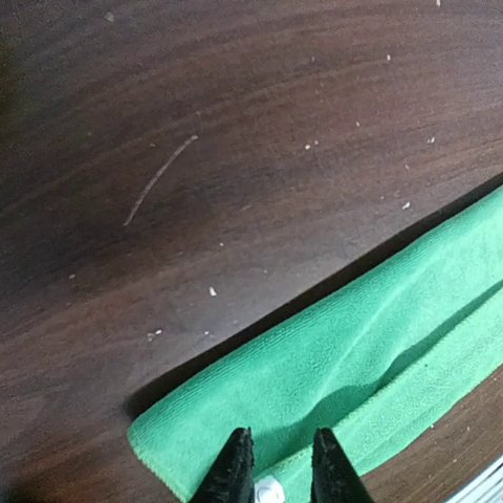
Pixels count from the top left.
Estimate how much forward motion is left before the fingertips come level with the green towel @ column 377, row 361. Tell me briefly. 92 millimeters forward.
Estimate how much forward motion is left before the fingertips come level with the white tag. Tell me briefly. 32 millimeters forward.
Relative to the claw's center line in the wrist camera, how far up or down is the white tag? Answer in a sentence. You need 84 millimeters down.
